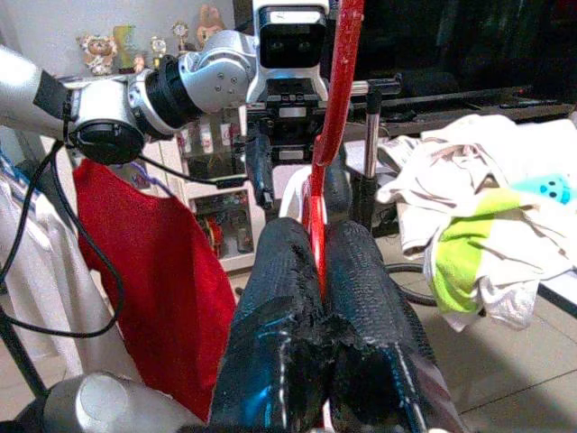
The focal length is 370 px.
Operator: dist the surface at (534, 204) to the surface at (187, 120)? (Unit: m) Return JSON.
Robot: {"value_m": 0.471}
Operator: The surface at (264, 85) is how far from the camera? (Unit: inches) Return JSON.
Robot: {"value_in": 10.5}
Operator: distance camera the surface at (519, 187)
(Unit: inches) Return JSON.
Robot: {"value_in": 22.4}
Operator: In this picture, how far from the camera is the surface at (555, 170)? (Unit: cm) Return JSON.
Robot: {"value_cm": 59.1}
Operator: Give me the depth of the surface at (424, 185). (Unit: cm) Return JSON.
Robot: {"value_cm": 64.5}
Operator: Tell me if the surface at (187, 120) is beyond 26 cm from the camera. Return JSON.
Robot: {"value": true}
